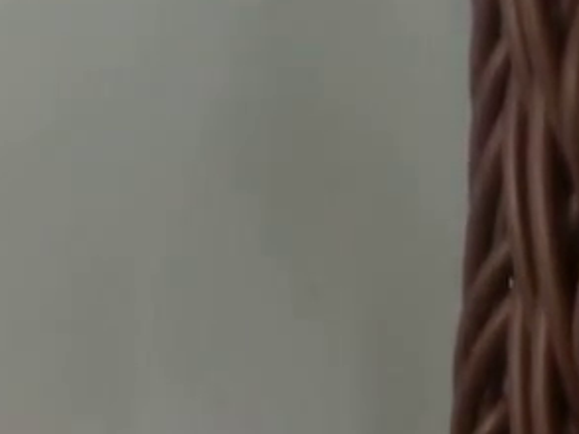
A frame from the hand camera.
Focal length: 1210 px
1. What's the distance to pixel (34, 105) from the camera position in inches? Number only.
8.0
2. Tell me the distance between the camera and pixel (265, 328). Measure in inches. Number only.
8.9
3. From where this photo was taken, how far away is pixel (22, 237) in inches? Number only.
7.9
